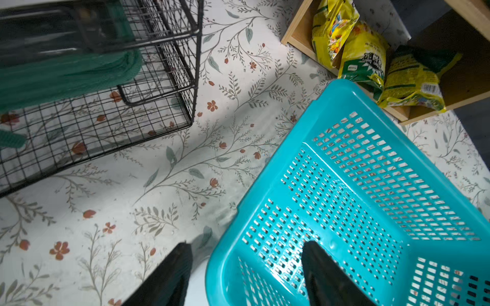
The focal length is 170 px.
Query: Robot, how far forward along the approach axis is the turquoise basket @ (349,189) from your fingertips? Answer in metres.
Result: Roughly 0.18 metres
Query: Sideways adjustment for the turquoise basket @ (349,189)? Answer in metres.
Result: 0.18 metres to the right
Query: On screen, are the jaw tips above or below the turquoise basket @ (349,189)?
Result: Below
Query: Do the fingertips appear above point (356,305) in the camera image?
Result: Yes
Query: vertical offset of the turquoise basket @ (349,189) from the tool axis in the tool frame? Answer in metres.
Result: 0.10 metres down
